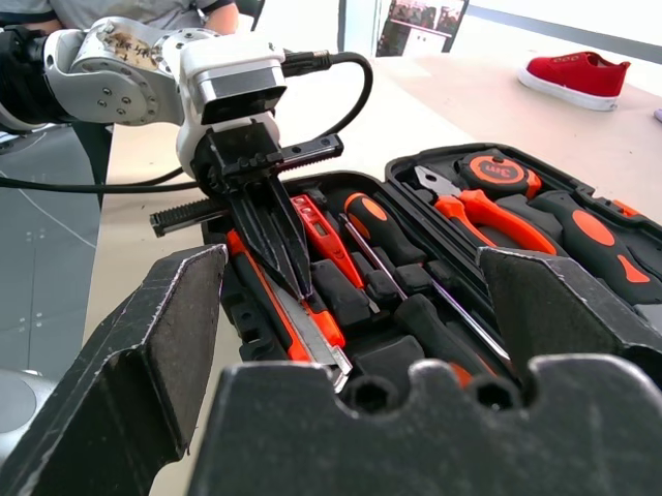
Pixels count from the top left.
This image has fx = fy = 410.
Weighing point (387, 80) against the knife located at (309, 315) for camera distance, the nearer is the knife located at (309, 315).
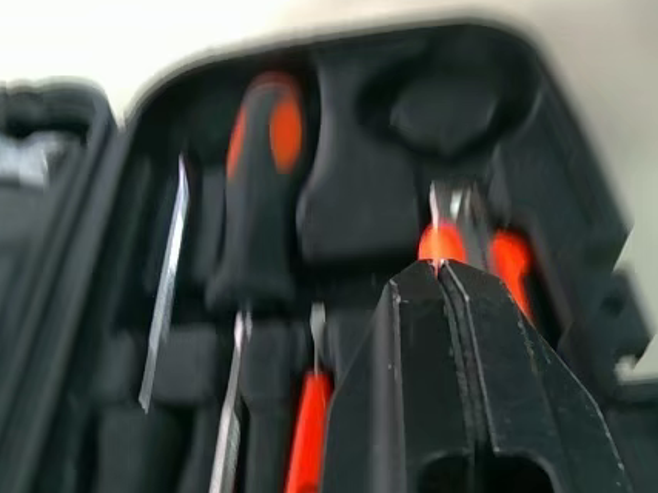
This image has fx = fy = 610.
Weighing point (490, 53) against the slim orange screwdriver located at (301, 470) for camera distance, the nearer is the slim orange screwdriver located at (301, 470).
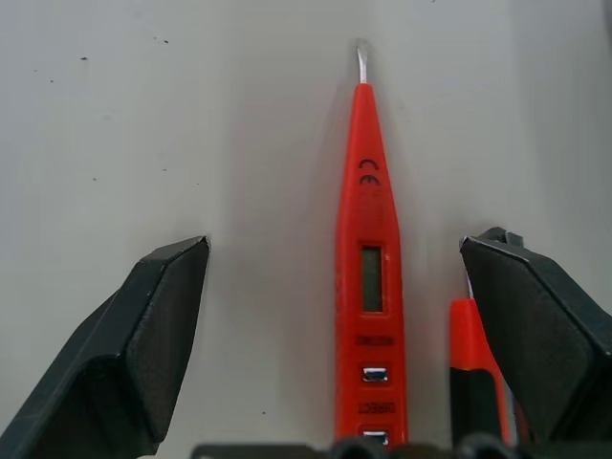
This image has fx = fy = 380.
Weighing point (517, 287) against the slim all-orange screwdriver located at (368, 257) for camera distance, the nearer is point (517, 287).
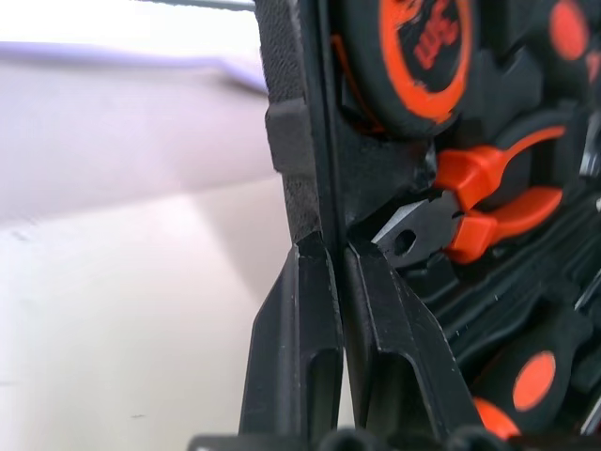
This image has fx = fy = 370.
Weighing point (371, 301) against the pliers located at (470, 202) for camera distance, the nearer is point (371, 301).
